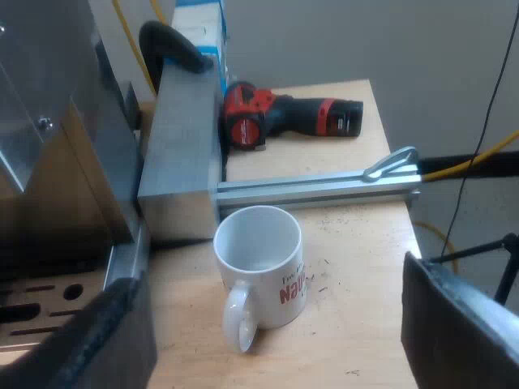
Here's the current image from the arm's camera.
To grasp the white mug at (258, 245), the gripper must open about 76 millimeters.
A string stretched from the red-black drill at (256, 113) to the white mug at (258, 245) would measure 226 millimeters.
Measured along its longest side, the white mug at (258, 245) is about 118 millimeters.
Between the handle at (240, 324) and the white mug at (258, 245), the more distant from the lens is the white mug.
